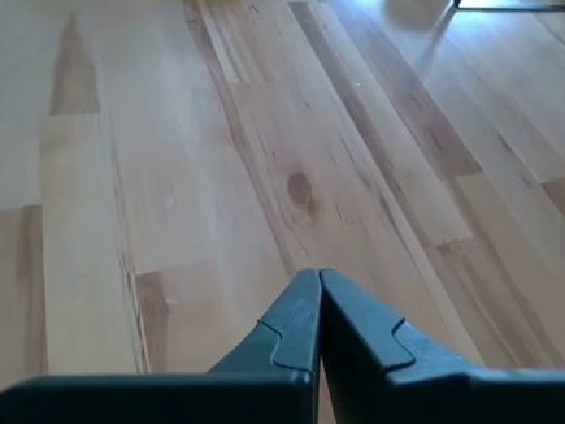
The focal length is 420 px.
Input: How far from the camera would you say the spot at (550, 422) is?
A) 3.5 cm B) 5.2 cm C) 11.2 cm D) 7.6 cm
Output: A) 3.5 cm
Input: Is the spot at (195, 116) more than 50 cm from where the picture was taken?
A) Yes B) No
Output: B) No
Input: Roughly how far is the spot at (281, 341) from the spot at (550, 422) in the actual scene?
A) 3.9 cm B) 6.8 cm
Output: A) 3.9 cm
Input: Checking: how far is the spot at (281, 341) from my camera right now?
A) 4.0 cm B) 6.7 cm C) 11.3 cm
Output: B) 6.7 cm
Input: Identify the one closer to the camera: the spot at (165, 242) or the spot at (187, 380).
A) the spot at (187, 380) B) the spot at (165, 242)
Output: A) the spot at (187, 380)
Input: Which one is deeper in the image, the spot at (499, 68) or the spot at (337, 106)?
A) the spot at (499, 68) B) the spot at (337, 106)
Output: A) the spot at (499, 68)
